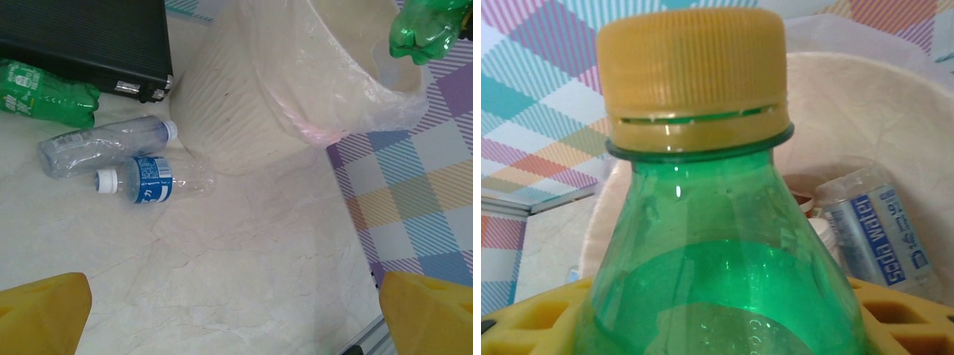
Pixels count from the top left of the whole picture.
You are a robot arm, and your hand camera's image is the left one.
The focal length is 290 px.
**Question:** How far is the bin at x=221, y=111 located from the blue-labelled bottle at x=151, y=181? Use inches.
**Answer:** Around 5 in.

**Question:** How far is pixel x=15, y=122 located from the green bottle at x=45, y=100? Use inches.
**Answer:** Around 2 in.

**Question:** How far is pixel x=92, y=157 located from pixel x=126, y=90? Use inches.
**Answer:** Around 5 in.

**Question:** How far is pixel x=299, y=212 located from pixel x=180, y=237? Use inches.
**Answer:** Around 11 in.

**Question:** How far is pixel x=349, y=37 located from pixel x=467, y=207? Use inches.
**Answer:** Around 17 in.

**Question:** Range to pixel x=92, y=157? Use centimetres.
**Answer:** Around 35 cm.

